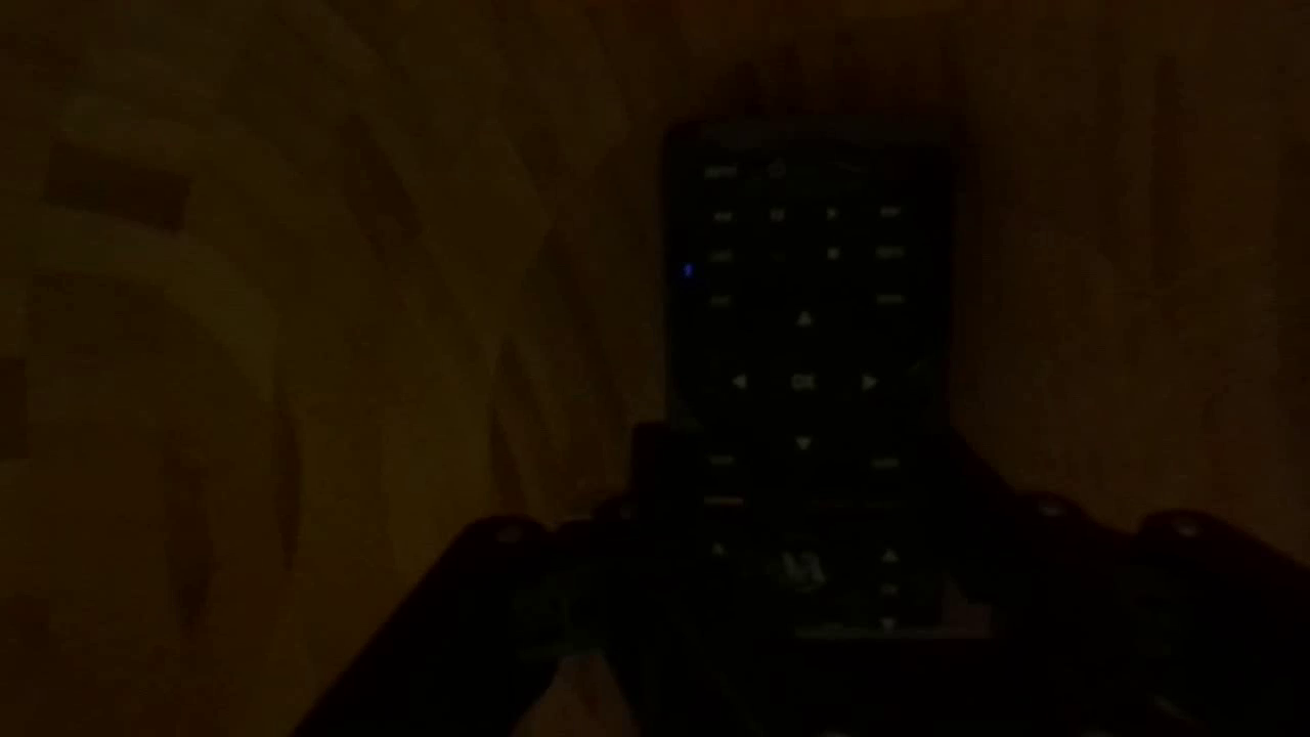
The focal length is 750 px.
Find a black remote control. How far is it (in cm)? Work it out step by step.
Location: (806, 201)
Opposite edges: (808, 121), (808, 624)
Size in pixels = 624 - 121 = 503 px
Real size ≈ 9.8 cm
Depth = focal length × real size / size in pixels = 750 × 9.8 / 503 = 14.6 cm
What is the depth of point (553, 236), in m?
0.16
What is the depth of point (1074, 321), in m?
0.16
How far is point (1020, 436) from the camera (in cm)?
16.4
